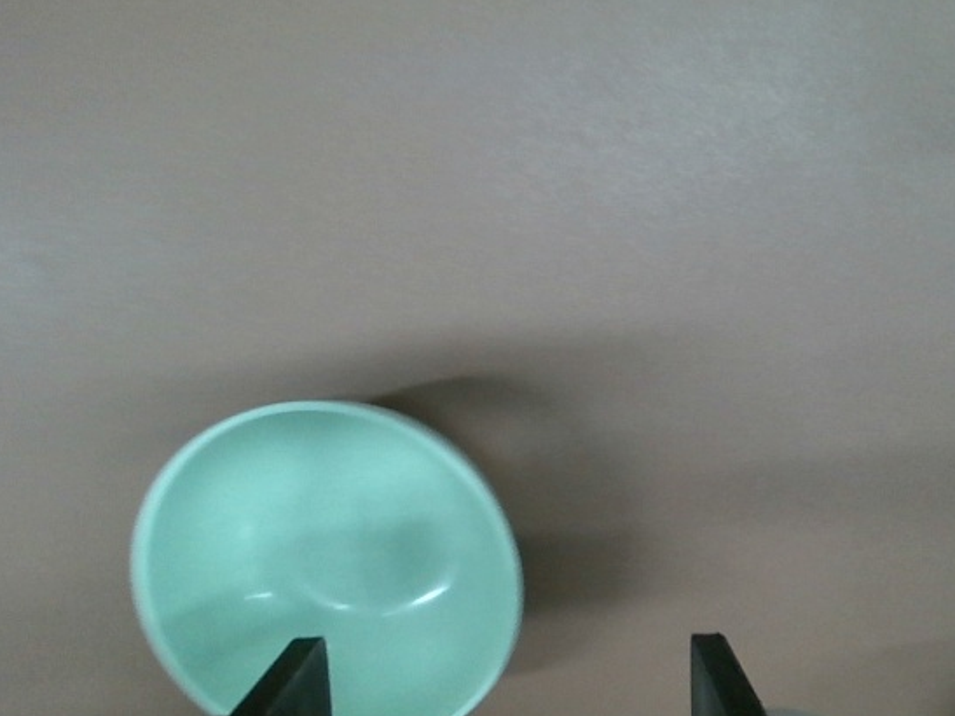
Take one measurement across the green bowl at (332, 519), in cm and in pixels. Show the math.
True size ≈ 13.7 cm
Edge pixels: (144, 501), (513, 644)
Size in pixels = √((513 − 144)² + (644 − 501)²) = 396 px
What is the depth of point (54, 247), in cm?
25.6
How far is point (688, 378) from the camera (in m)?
0.26
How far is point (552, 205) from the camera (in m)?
0.25
